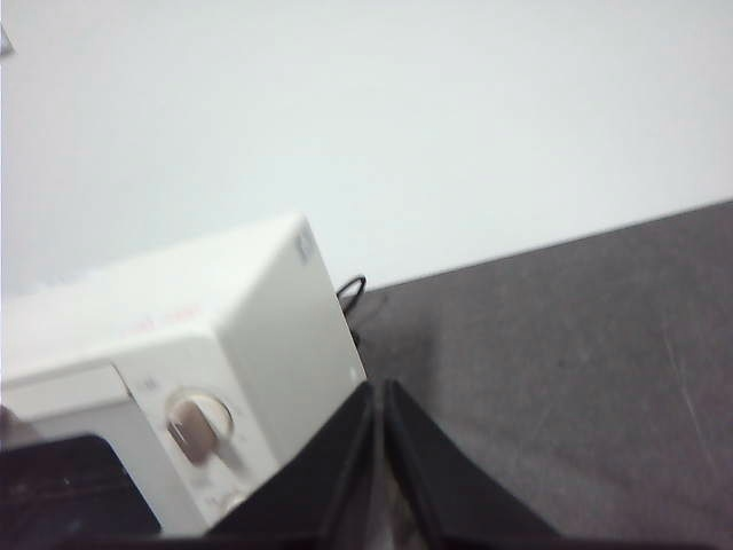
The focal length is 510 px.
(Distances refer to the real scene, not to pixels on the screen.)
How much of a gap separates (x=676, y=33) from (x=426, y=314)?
1.485 feet

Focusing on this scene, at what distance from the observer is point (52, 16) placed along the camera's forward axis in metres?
0.677

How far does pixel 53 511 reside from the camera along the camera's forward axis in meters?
0.388

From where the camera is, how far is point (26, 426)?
0.310 metres

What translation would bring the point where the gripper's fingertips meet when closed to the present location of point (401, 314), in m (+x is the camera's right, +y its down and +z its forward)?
(0.033, 0.025, 0.564)

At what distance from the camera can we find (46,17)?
2.223ft

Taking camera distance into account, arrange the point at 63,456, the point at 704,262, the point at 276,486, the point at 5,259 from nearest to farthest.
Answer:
the point at 276,486 → the point at 63,456 → the point at 704,262 → the point at 5,259

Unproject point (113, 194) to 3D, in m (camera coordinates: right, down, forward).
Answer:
(-0.389, -0.118, 0.771)

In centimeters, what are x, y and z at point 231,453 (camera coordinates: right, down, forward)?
(-8.2, 10.3, 29.7)

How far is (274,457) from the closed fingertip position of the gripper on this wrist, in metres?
0.198

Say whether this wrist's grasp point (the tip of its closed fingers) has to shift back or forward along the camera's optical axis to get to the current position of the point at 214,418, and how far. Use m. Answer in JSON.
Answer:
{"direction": "forward", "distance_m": 0.164}

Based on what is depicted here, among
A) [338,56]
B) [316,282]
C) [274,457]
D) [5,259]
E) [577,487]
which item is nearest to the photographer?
[274,457]

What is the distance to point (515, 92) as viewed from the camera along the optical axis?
66.3cm

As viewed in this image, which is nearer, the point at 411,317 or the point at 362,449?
the point at 362,449

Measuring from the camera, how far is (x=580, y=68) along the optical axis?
64.5cm

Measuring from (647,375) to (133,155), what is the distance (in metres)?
0.701

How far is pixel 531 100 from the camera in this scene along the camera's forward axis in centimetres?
66.5

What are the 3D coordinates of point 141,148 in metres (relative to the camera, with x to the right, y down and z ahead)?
(-0.333, -0.178, 0.739)

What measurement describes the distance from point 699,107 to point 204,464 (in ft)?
2.269

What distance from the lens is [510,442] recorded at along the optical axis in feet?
1.367

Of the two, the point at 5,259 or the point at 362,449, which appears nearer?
the point at 362,449

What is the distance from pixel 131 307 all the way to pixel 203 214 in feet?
1.465

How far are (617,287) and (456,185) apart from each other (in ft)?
0.825

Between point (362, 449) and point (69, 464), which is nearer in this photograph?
point (362, 449)

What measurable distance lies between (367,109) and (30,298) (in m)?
0.444

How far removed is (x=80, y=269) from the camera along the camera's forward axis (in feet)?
2.713

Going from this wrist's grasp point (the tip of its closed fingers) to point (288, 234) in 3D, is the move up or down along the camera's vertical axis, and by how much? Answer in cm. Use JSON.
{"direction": "up", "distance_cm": 6.0}
